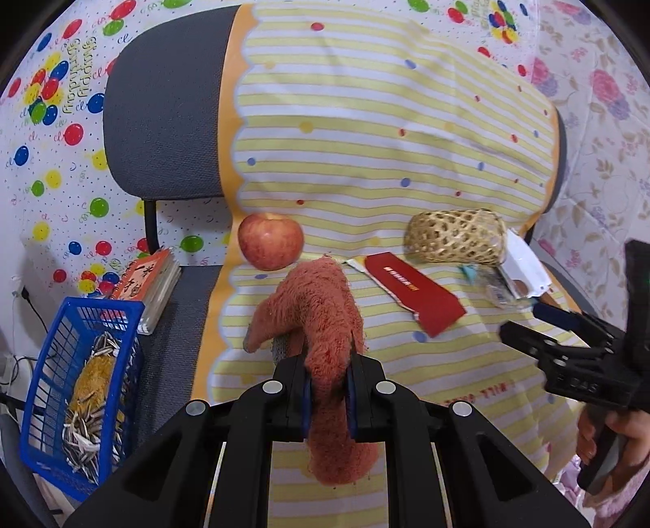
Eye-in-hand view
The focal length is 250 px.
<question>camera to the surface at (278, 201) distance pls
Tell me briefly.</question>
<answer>0.297 m or so.</answer>
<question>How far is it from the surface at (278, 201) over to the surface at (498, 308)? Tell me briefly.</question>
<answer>About 0.316 m.</answer>
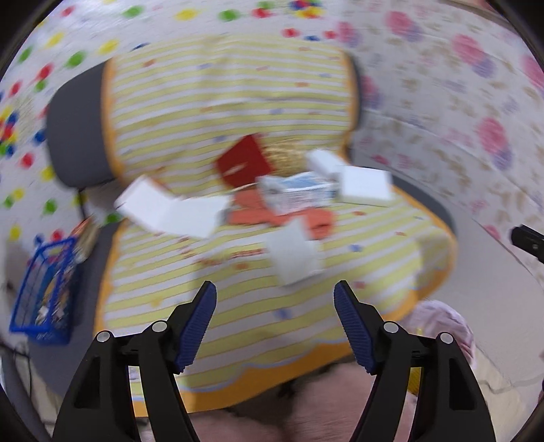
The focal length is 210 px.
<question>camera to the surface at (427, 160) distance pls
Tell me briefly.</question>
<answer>0.525 m or so.</answer>
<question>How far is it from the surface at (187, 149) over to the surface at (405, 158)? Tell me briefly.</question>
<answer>About 0.679 m.</answer>
